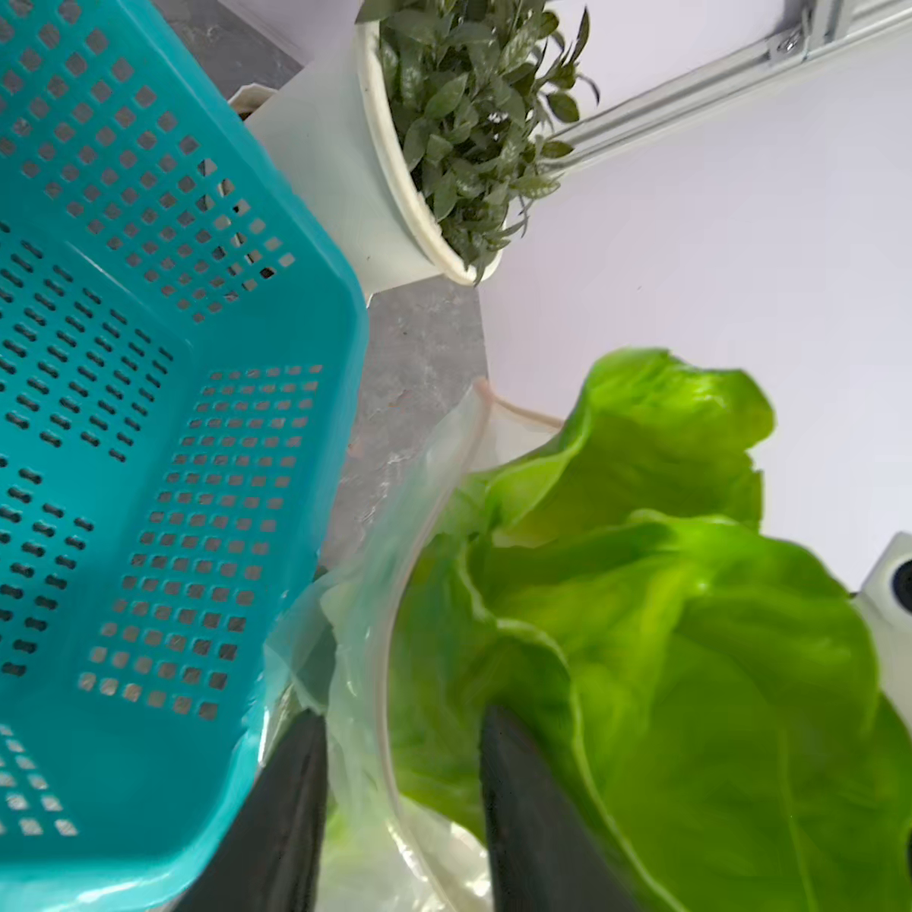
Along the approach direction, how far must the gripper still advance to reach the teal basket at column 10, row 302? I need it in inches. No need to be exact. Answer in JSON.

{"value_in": 7}

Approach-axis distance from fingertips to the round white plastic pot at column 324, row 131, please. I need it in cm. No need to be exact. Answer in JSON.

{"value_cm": 27}

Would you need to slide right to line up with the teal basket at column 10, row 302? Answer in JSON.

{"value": false}

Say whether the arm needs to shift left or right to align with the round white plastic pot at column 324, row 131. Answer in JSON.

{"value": "left"}

